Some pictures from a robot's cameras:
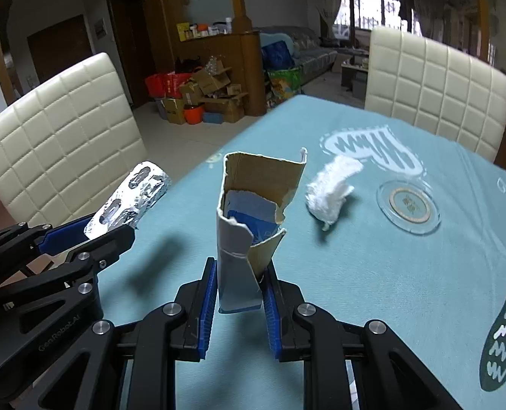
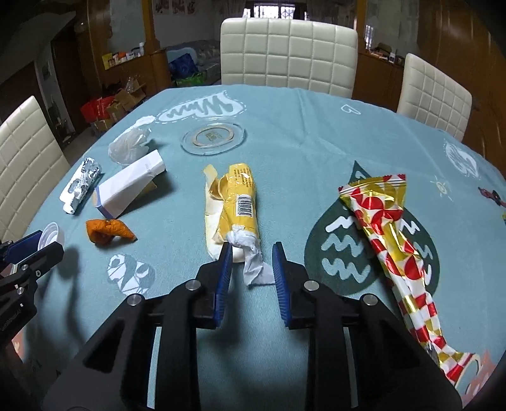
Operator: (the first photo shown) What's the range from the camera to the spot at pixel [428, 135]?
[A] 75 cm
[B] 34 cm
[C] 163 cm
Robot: [B] 34 cm
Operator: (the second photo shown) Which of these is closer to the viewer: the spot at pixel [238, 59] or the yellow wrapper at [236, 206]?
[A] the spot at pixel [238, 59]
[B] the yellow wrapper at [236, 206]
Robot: [B] the yellow wrapper at [236, 206]
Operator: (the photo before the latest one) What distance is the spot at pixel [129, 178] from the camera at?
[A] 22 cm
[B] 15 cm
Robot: [B] 15 cm
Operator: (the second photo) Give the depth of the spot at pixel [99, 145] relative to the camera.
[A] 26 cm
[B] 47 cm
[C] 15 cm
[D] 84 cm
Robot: [A] 26 cm
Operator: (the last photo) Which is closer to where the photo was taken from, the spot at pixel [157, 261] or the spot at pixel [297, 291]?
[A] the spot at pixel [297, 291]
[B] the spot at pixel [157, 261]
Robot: [A] the spot at pixel [297, 291]
